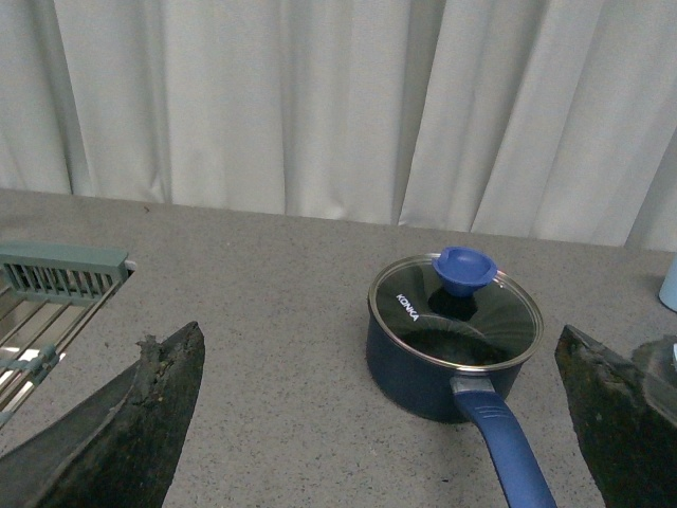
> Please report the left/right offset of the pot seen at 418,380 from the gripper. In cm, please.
6.1 to the right
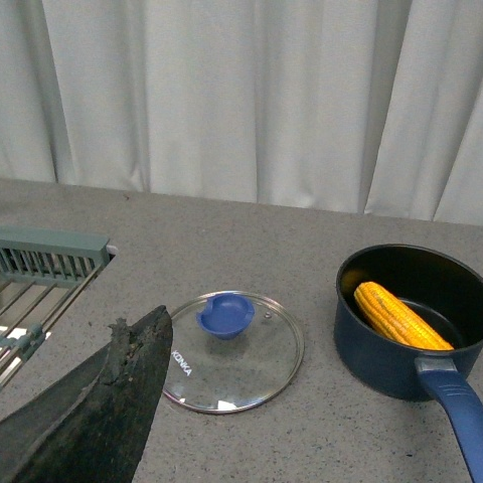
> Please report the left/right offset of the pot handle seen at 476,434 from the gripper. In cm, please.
11.0 to the right
